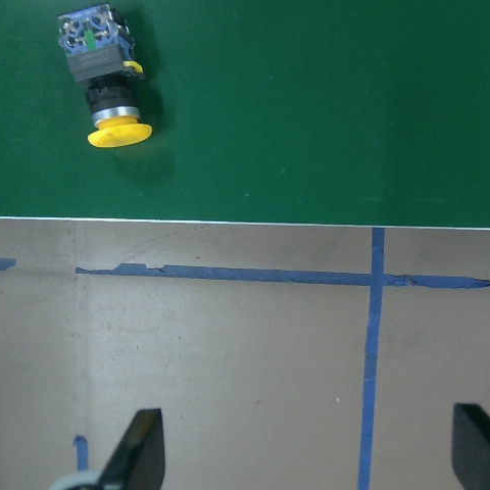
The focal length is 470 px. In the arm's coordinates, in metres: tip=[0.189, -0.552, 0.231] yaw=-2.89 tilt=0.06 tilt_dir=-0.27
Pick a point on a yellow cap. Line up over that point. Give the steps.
Yellow cap: at (116, 132)
Where the gripper would land: (300, 298)
Gap right in the image ≈ -0.109 m
Gap up in the image ≈ 0.121 m
Image right, in the arm's axes = (cos(yaw), sin(yaw)) = (cos(-2.89), sin(-2.89)) = (-0.969, -0.249)
Image up, in the arm's axes = (-sin(yaw), cos(yaw)) = (0.249, -0.969)
Move = gap right × image right + gap up × image up = -0.109 × (-0.969, -0.249) + 0.121 × (0.249, -0.969) = (0.136, -0.090) m
Goal = tip + move = (0.189, -0.552) + (0.136, -0.090) = (0.325, -0.642) m
Length of the move = √(0.136² + (-0.090)²) = 0.163 m
Lined up before the move (within 0.02 m)? 0.163 ≥ 0.02, so no
